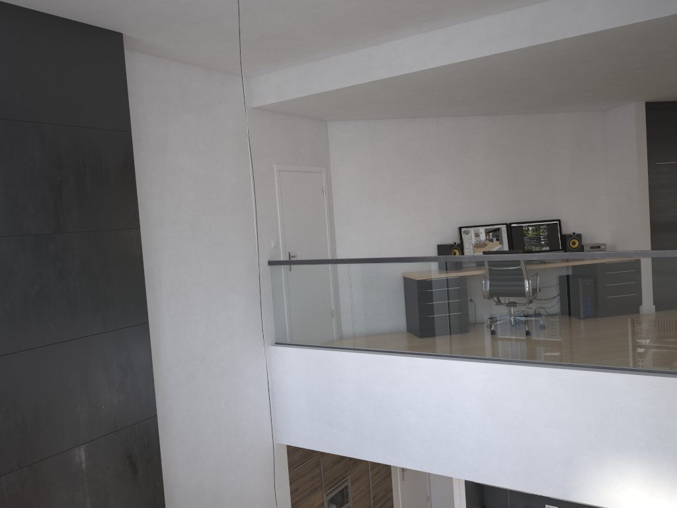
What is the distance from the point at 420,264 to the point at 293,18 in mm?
2320

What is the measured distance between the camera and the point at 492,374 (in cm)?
488

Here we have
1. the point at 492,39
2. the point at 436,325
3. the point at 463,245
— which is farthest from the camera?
the point at 463,245

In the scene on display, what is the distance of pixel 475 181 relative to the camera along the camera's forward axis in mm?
7653

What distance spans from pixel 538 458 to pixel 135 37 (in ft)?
15.1

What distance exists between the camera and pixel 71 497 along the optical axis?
3.99 metres

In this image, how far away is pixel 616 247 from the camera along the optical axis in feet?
26.1

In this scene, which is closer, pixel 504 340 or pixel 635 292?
pixel 635 292

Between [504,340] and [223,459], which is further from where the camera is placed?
[223,459]

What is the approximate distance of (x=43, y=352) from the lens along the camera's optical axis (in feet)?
12.6

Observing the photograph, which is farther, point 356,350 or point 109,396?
point 356,350

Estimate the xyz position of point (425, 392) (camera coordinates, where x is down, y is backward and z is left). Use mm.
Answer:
(1239, -5245, -778)

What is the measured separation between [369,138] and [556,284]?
3.46 m

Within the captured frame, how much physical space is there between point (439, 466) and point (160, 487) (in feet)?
7.82

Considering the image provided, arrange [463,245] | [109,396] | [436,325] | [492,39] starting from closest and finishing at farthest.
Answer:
[109,396], [492,39], [436,325], [463,245]

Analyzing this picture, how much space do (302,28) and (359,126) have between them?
276cm

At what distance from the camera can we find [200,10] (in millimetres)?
4079

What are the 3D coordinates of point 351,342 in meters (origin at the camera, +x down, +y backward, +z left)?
(0.87, -5.76, -0.13)

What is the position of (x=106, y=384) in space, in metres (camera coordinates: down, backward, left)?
(0.94, -4.24, 1.67)

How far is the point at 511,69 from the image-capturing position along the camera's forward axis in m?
5.21

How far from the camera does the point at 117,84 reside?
4380mm

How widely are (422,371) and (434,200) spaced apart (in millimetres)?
2934

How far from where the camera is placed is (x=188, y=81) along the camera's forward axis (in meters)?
5.38
